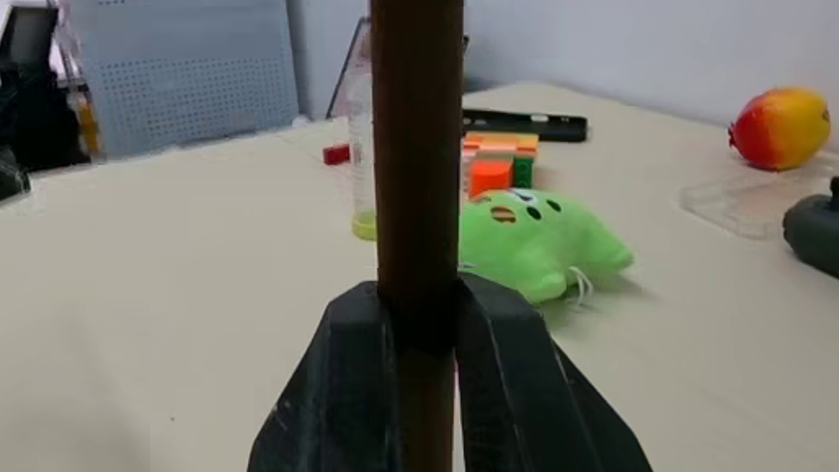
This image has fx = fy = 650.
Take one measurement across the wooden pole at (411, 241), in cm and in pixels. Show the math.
Real size ≈ 1.1 cm
Edges: (377, 241), (456, 241)
Size in pixels = 456 - 377 = 79 px
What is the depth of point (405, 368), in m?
0.098
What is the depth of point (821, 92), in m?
0.568
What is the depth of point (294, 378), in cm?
7.5
